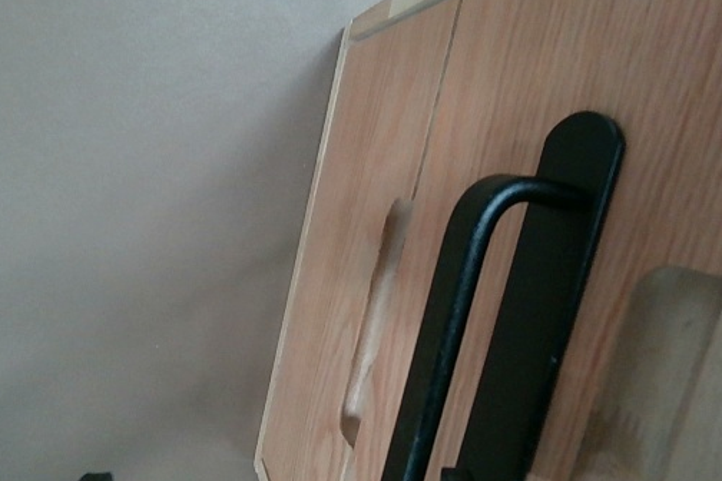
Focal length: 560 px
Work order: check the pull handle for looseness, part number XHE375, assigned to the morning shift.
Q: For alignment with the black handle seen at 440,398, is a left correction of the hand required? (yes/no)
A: no
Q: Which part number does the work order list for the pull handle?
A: The work order lists part number XHE375.
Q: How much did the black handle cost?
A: The photo can't tell.
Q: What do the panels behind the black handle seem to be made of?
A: They seem to be made of wood or a wood-look board.
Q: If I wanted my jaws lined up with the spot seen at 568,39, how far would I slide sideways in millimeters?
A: right: 87 millimetres
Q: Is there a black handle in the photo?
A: Yes, there is.
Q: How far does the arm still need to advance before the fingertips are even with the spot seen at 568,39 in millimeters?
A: 20 millimetres
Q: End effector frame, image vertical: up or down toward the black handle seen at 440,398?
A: up
